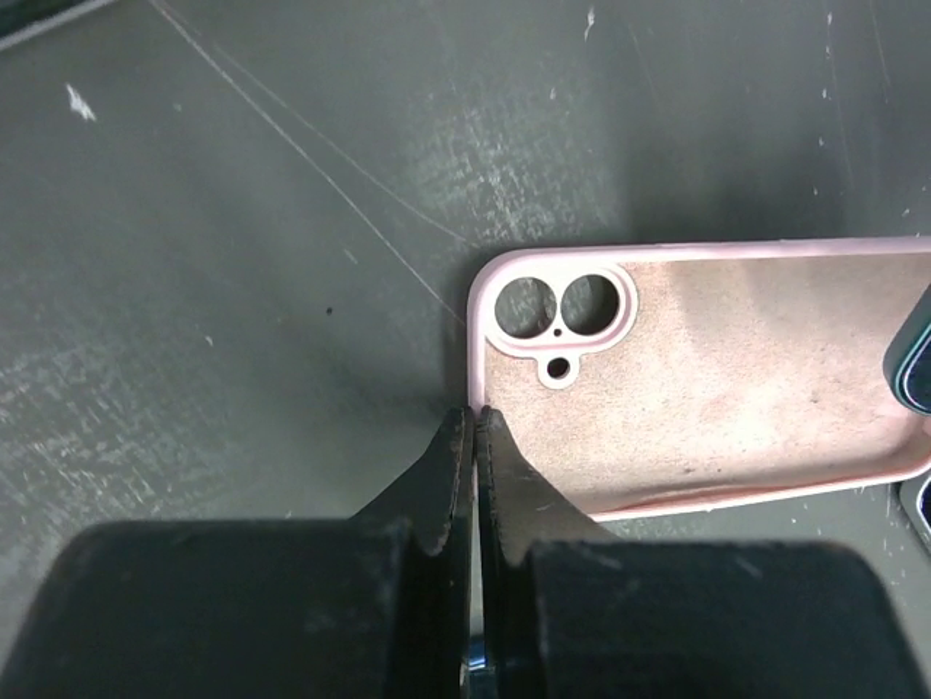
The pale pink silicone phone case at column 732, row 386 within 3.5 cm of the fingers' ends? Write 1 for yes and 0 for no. 0
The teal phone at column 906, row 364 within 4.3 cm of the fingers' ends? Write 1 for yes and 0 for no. 0
